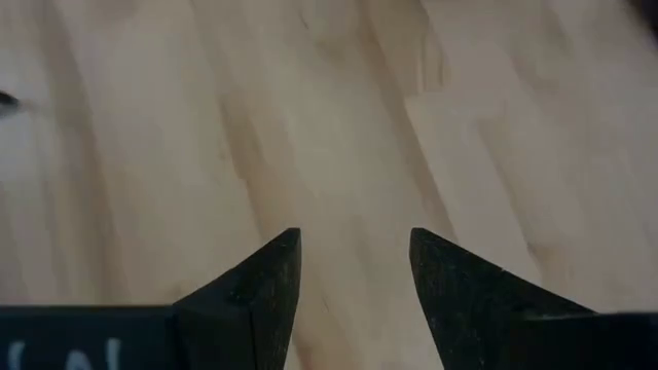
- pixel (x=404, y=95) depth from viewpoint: 262 mm
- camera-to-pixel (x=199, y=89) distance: 273 mm
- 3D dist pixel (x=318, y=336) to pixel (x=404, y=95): 194 mm
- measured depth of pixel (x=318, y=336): 239 mm
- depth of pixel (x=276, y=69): 271 mm
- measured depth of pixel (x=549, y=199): 243 mm
